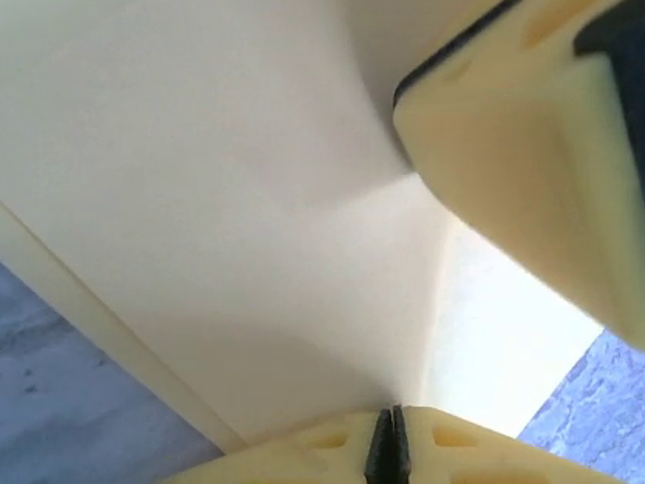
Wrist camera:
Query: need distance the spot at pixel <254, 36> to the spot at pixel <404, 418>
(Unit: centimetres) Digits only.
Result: 5.3
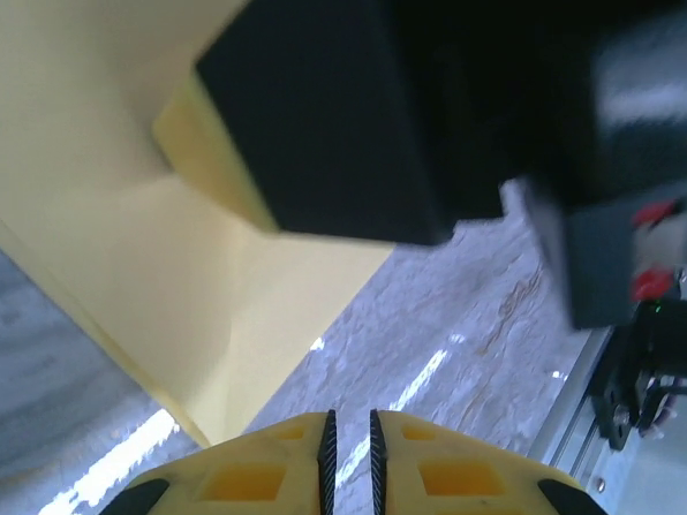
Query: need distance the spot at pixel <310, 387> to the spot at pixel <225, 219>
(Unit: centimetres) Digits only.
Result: 6.1
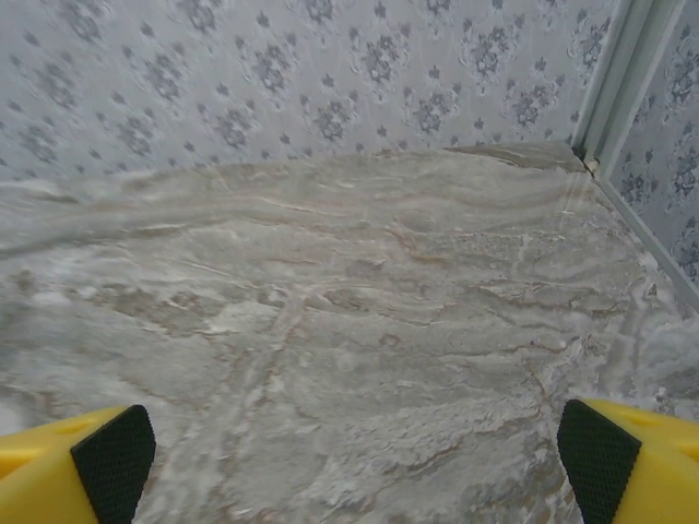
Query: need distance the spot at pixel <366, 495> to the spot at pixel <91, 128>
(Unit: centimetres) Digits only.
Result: 48.3
